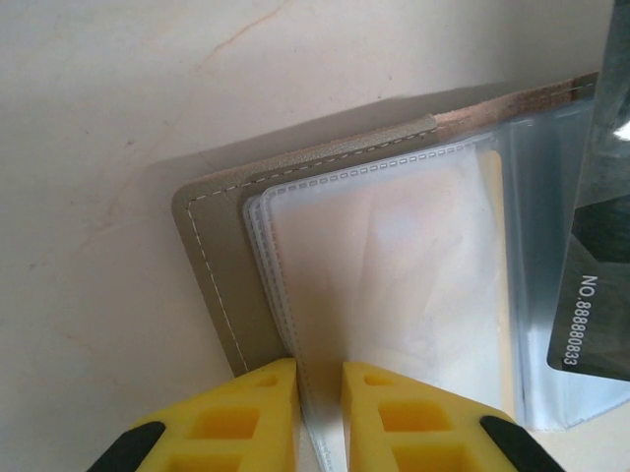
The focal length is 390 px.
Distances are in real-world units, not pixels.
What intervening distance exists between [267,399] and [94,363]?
0.133 ft

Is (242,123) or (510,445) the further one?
(242,123)

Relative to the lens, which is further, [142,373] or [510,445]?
[142,373]

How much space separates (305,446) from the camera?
9.9cm

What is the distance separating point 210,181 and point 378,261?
4.0 cm

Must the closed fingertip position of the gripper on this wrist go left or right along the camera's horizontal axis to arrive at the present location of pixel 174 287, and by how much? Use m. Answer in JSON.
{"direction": "left", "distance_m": 0.032}

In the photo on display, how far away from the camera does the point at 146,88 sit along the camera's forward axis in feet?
0.243

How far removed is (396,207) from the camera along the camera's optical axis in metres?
0.084

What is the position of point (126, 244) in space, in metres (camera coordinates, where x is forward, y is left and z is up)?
(0.079, 0.039, -0.002)

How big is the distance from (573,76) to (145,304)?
0.120m

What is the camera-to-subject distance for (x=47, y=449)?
0.084 meters

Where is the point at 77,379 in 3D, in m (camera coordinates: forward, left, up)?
(0.082, 0.051, -0.031)

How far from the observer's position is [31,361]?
0.079 meters

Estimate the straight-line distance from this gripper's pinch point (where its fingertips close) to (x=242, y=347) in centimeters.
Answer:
2.2

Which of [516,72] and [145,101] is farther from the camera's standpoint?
[516,72]

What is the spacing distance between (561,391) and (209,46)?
0.128 m

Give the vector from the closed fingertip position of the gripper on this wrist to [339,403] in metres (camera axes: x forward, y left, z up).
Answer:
(0.000, -0.004, -0.006)

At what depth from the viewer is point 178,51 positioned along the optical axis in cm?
7.4

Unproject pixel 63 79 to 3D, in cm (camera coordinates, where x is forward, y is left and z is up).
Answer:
(7.0, 4.6, 2.9)

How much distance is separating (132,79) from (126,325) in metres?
0.051

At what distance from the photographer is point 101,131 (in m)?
0.074

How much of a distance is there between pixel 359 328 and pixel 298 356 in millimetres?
15

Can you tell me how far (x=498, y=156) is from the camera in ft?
0.297

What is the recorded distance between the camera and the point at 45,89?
7.0cm
